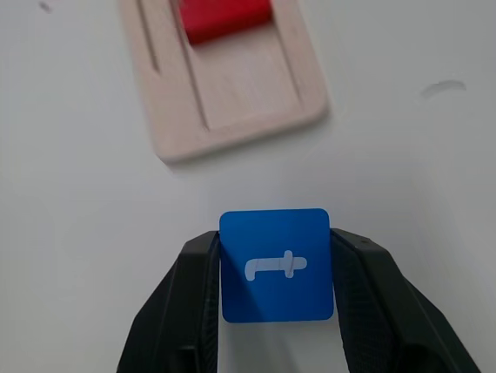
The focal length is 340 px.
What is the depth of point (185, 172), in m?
0.121
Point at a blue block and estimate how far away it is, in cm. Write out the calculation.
Position in the image: (275, 252)
Opposite edges: (274, 211), (278, 321)
Size in pixels = √((278 - 274)² + (321 - 211)²) = 110 px
Physical size ≈ 3.0 cm
Depth = focal length · physical size / size in pixels = 340 · 3.0 / 110 = 9.3 cm
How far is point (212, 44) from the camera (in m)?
0.127
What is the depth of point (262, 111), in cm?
12.1
